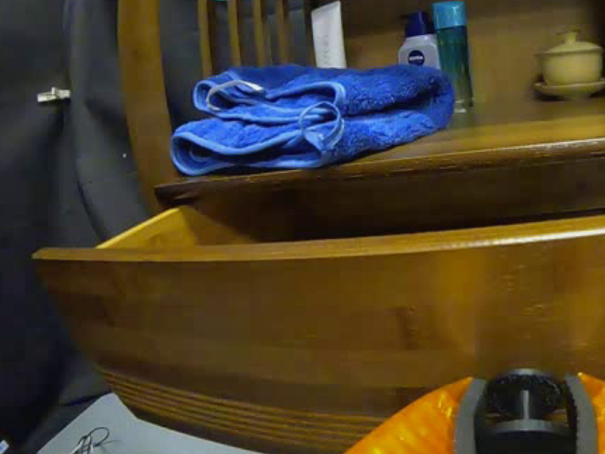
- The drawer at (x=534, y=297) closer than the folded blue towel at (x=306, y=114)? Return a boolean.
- true
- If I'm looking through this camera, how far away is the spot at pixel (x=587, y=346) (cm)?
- 12.7 centimeters
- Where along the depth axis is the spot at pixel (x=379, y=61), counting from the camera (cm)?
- 57.9 centimeters
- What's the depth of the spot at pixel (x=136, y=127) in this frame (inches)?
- 13.5 inches
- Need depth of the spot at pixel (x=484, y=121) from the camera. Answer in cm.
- 35.0 centimeters
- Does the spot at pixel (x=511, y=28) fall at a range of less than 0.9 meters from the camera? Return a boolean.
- true
